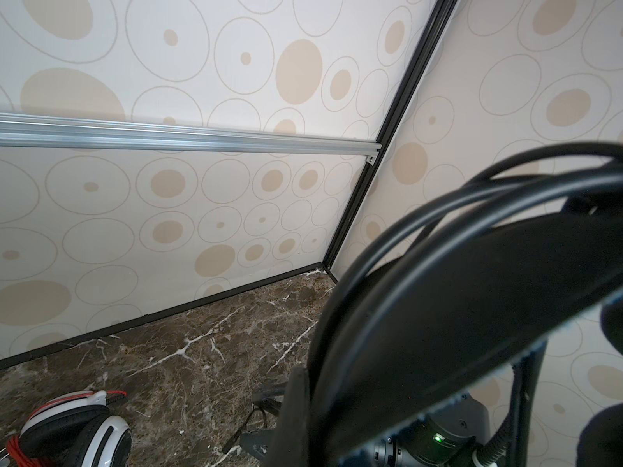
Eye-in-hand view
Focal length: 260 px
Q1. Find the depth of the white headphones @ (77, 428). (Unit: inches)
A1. 15.2 in.

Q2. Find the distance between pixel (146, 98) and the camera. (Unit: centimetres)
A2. 39.1 cm, roughly.

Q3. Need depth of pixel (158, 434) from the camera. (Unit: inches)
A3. About 18.6 in.

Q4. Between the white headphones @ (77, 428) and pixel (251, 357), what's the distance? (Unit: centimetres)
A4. Roughly 31.1 cm in a straight line.

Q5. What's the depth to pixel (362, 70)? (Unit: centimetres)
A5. About 58.1 cm.

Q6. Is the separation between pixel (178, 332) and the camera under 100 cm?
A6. Yes.

